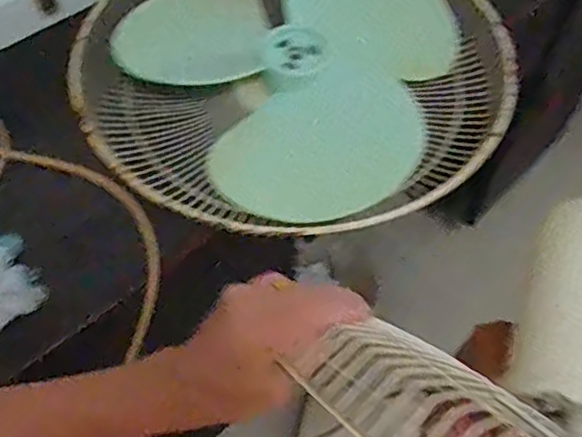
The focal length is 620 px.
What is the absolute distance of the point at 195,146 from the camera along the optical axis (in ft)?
1.995

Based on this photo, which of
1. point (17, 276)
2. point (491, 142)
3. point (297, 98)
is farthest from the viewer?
point (297, 98)

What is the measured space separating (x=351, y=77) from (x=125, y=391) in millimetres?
413

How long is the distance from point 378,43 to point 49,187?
0.370m

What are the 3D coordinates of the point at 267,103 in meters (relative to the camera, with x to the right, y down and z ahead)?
(-0.025, -0.119, 0.640)

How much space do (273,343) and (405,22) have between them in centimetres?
46.1

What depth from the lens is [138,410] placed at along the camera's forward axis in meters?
0.353

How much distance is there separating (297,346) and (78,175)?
323 mm

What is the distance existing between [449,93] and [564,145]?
1246 millimetres

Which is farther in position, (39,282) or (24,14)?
(24,14)

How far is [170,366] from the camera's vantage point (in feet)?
1.152

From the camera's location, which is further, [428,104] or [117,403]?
[428,104]

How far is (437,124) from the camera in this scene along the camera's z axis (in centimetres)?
64.6

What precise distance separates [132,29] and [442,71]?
1.125ft

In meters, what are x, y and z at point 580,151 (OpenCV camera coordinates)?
(0.807, -0.189, 1.748)

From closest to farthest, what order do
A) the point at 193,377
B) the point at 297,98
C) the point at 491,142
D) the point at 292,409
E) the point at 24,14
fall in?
the point at 193,377
the point at 491,142
the point at 297,98
the point at 24,14
the point at 292,409

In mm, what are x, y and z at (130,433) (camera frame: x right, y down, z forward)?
(-91, 122, 357)

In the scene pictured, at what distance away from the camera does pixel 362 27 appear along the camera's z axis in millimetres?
668

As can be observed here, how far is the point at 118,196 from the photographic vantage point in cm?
55.6

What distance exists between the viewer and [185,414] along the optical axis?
35.5cm

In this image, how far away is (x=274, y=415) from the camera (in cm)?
117.7

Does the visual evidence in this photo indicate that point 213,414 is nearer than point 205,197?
Yes

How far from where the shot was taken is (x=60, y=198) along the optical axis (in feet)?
1.923
